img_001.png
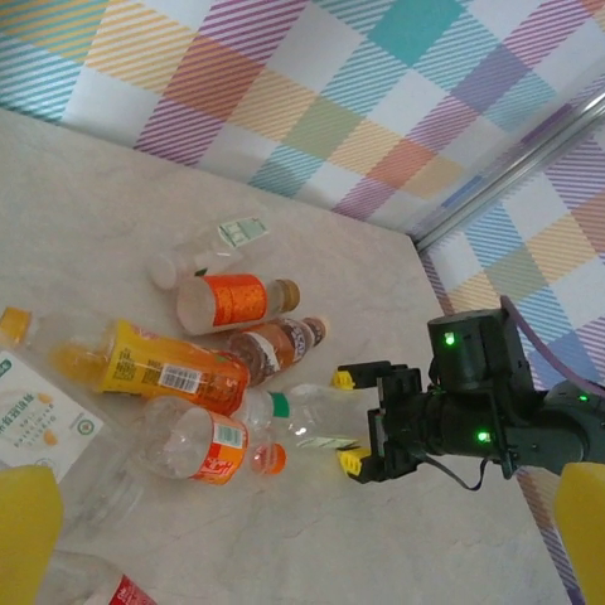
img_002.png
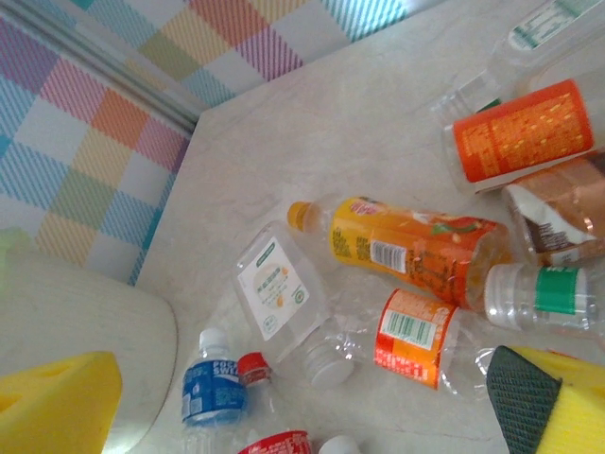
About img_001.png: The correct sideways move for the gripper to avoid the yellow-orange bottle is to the right.
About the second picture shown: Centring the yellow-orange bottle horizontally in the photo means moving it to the left.
